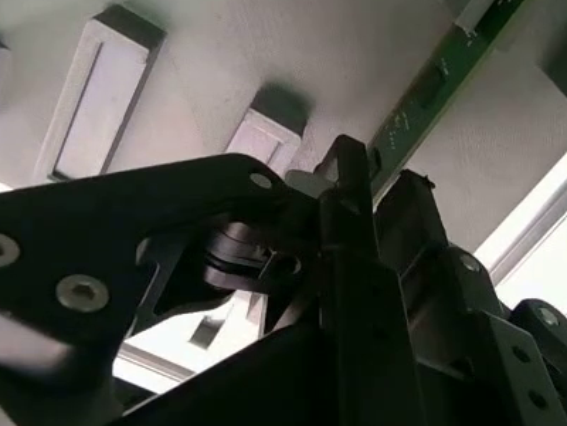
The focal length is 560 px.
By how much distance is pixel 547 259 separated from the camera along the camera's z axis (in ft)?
0.64

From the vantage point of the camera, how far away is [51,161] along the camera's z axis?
17.7 centimetres

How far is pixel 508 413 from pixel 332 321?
0.03 m

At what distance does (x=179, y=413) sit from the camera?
0.07 m

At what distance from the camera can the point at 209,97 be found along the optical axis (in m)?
0.17

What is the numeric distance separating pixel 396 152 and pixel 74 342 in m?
0.11

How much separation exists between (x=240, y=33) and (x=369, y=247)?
0.265 feet

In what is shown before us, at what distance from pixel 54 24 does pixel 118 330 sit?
0.404ft

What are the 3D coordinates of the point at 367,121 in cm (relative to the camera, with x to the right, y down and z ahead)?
(2.6, -2.7, 16.8)

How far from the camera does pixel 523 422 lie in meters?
0.07

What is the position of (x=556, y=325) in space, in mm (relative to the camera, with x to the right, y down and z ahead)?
(58, 24, 115)

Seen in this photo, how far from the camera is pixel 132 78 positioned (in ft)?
0.53

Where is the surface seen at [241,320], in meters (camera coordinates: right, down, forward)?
(-0.016, 0.043, 0.229)

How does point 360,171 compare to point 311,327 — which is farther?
point 360,171

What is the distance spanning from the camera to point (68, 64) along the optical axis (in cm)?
17.1

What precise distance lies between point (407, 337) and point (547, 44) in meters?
0.11

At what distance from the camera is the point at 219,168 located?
0.12 meters

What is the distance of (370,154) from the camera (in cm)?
16.4

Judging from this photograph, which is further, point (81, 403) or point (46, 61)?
point (46, 61)

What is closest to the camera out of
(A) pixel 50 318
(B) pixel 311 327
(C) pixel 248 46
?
(A) pixel 50 318

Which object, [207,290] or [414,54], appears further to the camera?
[414,54]

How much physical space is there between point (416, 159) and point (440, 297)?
2.64 inches

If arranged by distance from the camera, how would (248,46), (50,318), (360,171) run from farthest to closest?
(248,46)
(360,171)
(50,318)
